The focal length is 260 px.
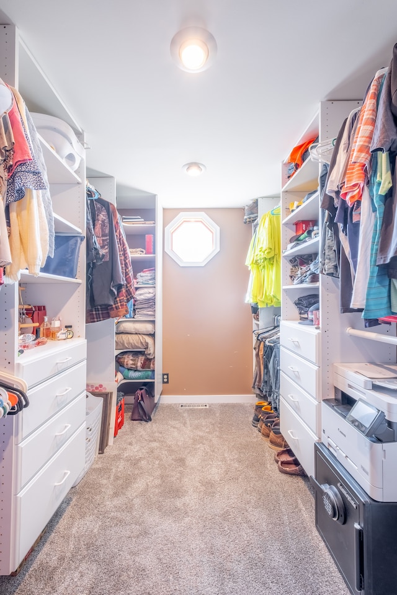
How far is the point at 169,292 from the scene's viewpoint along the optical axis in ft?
9.61

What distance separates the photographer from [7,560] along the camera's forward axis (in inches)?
36.6

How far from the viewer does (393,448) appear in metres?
0.89

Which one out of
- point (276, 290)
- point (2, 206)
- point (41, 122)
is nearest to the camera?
point (2, 206)

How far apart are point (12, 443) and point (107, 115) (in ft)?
5.45

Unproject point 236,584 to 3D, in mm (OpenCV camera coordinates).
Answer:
(141, 1079, 991)

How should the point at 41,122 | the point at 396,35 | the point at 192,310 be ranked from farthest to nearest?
the point at 192,310
the point at 41,122
the point at 396,35

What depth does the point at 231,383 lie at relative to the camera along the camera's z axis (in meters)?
2.91

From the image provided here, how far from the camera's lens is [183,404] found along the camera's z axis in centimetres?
283

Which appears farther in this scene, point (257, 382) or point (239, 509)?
point (257, 382)

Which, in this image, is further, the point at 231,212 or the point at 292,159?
the point at 231,212

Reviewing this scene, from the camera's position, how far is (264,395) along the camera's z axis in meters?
2.44

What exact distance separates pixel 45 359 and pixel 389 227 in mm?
1425

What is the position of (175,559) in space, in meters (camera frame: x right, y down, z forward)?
(-0.10, 1.08, 1.08)

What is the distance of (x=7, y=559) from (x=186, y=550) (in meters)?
0.67

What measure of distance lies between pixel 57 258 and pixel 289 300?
5.20 ft

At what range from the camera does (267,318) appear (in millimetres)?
2605

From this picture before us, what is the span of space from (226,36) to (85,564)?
2184mm

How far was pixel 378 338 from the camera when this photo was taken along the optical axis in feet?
3.44

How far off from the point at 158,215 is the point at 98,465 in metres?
2.09

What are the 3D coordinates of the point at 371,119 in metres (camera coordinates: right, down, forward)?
(0.64, -0.66, 0.97)

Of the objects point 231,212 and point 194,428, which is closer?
point 194,428

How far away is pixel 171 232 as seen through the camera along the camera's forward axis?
298 centimetres
